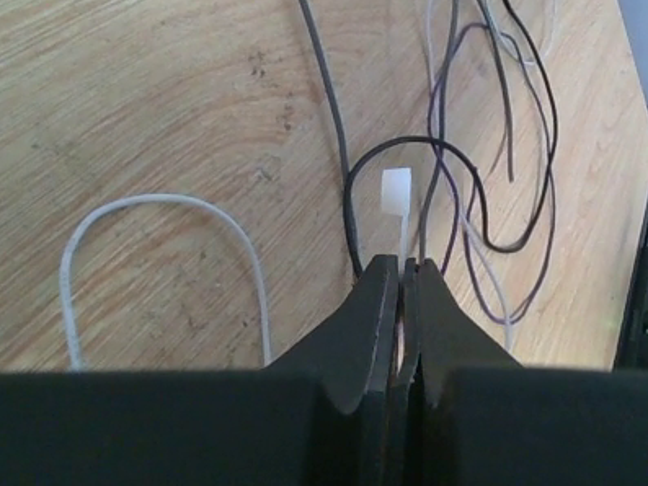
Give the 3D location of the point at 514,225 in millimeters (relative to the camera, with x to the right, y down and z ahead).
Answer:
(107, -9, 349)

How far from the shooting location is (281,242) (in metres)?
0.211

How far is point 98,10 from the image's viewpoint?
0.165m

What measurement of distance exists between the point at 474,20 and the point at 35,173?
24.7cm

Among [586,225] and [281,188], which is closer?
[281,188]

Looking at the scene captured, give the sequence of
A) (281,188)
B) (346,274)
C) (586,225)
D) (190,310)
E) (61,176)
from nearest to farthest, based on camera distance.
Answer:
1. (61,176)
2. (190,310)
3. (281,188)
4. (346,274)
5. (586,225)

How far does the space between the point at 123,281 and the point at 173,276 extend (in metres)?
0.015

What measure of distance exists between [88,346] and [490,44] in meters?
0.266

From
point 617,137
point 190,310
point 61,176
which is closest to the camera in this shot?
point 61,176

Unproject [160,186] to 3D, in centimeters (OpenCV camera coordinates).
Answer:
(-4.4, -1.5, 17.8)

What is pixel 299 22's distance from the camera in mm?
222

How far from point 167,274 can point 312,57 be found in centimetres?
9.6

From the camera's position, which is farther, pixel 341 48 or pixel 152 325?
pixel 341 48

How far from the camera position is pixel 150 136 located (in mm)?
176

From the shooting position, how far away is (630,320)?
1.639ft

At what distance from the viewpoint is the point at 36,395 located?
36mm

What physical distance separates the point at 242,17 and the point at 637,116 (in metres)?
0.503

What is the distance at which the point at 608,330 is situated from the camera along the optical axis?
47.1 centimetres

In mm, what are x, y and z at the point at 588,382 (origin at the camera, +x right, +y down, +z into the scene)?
(14, 7, 33)

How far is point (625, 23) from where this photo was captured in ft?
2.077

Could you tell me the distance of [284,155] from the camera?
213 mm

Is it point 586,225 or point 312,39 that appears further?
point 586,225

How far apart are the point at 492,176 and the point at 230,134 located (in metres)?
0.178
